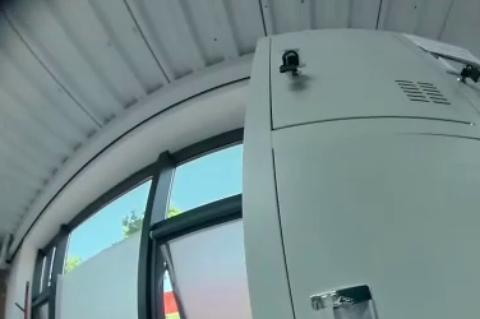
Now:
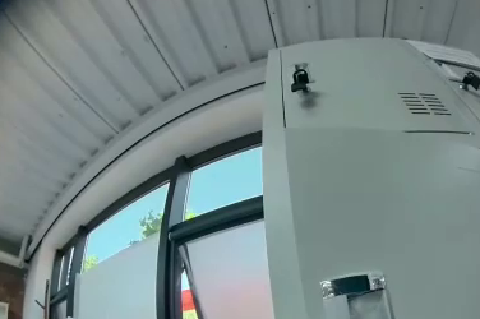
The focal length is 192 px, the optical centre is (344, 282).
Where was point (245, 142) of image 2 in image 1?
[232, 137]
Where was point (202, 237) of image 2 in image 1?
[184, 236]
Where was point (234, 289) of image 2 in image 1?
[218, 289]
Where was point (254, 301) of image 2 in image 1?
[239, 302]
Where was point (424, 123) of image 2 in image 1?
[423, 110]
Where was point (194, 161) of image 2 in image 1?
[178, 157]
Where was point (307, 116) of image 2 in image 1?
[296, 99]
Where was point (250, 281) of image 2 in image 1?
[235, 281]
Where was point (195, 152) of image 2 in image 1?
[180, 147]
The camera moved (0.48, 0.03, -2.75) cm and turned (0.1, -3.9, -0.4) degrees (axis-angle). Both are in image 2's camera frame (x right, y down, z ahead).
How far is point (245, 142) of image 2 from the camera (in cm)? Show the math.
In image 1: (232, 137)
Lens distortion: too large to triangulate
Depth by eye: about 118.4 cm
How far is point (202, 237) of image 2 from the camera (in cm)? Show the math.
In image 1: (184, 236)
Lens distortion: too large to triangulate
Depth by eye: about 108.0 cm
